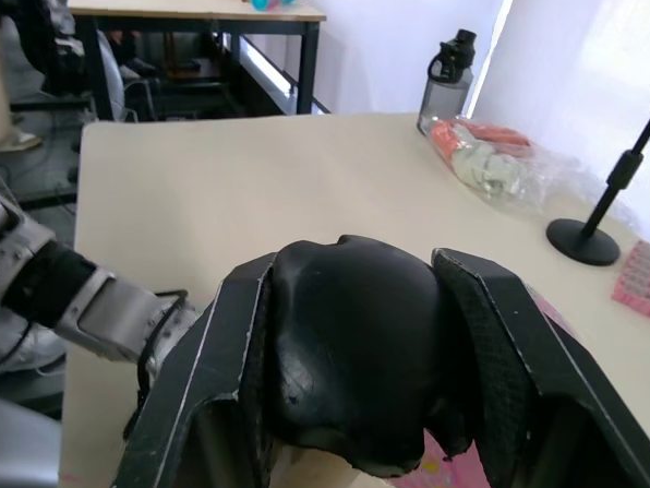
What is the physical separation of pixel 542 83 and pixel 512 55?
4.44 inches

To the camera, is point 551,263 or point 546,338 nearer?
point 546,338

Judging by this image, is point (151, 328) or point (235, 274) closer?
point (235, 274)

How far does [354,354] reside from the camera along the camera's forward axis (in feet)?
0.22

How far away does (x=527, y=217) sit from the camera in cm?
68.3

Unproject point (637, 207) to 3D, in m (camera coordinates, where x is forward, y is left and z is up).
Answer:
(0.725, -0.540, 0.062)

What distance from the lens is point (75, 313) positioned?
1.003 ft

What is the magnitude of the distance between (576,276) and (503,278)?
0.60 meters

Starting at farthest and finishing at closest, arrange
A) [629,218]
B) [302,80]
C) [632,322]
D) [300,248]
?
[302,80]
[629,218]
[632,322]
[300,248]

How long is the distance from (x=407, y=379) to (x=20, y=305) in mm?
334

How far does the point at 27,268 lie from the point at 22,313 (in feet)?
0.12

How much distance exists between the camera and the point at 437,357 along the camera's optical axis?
2.73 inches

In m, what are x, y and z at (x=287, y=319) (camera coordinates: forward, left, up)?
(0.071, 0.006, -0.013)

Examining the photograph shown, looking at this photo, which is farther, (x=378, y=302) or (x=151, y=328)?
(x=151, y=328)

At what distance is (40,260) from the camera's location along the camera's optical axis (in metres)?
0.30

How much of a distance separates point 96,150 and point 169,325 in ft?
1.69

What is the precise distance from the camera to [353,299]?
0.239 feet

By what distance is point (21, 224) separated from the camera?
1.013 ft

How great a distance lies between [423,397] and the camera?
0.07 m

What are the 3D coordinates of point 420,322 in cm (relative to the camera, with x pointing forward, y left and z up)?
(7.2, -1.6, -1.3)

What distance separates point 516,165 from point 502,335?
71.5cm

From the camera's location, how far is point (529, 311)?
0.07 meters

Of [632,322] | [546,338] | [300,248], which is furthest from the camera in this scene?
[632,322]
